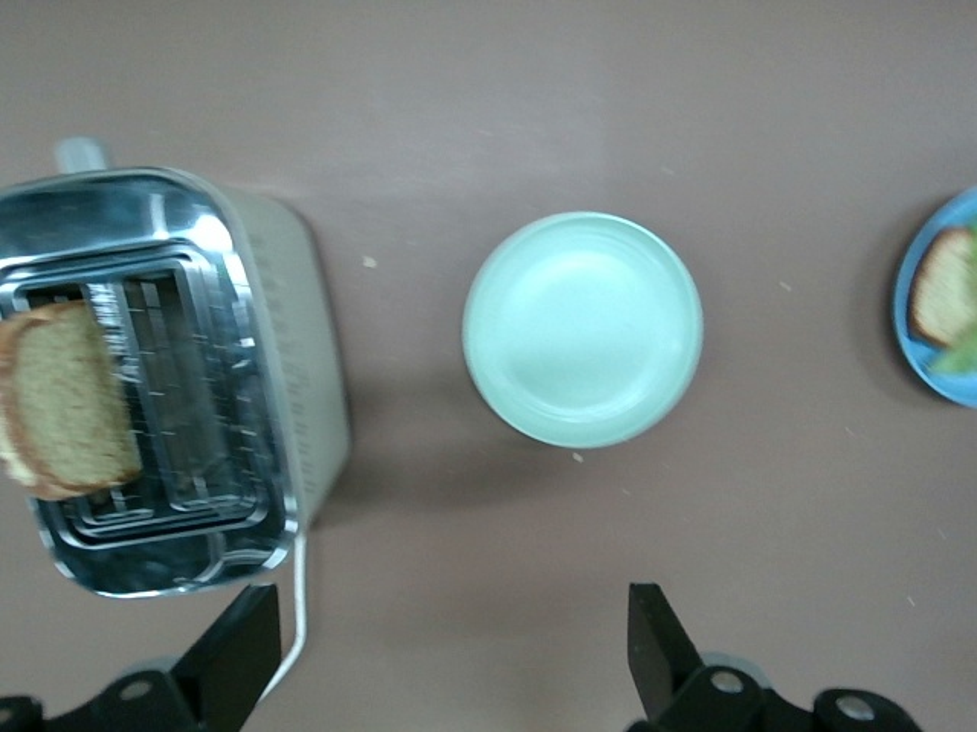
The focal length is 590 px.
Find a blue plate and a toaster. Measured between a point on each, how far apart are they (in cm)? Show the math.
Blue plate: pixel (948, 388), depth ≈ 53.0 cm
Toaster: pixel (199, 275), depth ≈ 32.2 cm
Offset in the image plane ≈ 57.7 cm
Depth offset = 53.0 - 32.2 = 20.8 cm
Total distance = sqrt(offset in the image plane^2 + depth offset^2) = sqrt(57.7^2 + 20.8^2) = 61.3 cm
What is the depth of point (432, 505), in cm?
54.7
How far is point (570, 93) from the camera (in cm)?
48.4
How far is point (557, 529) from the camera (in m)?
0.557
